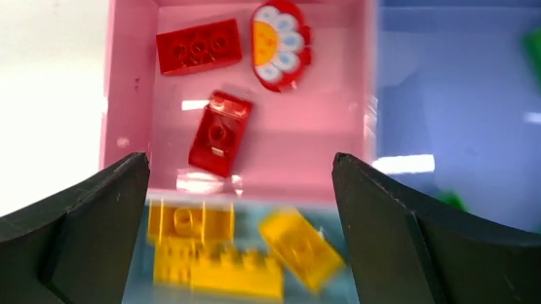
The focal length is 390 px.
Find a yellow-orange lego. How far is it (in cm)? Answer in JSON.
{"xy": [294, 243], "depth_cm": 26.5}
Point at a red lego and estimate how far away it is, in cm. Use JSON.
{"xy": [208, 46], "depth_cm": 28.9}
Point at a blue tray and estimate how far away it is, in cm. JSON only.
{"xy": [463, 104], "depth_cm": 27.7}
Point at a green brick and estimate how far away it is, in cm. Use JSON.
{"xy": [539, 41], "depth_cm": 25.8}
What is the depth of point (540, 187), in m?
0.265
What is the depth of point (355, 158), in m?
0.133
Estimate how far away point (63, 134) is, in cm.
32.5
